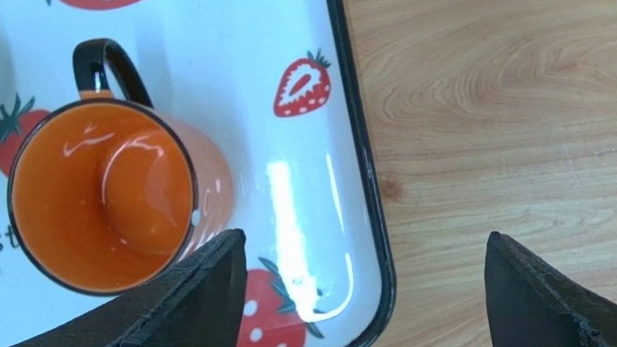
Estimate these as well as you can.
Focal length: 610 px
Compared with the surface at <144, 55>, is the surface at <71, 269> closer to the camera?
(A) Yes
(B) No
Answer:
(A) Yes
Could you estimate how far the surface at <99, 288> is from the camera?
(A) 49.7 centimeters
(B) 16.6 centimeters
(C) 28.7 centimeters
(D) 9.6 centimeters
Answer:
(C) 28.7 centimeters
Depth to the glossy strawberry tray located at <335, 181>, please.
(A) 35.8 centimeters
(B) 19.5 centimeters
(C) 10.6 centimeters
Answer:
(A) 35.8 centimeters
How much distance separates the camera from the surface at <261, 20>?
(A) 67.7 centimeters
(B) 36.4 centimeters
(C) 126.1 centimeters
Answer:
(B) 36.4 centimeters
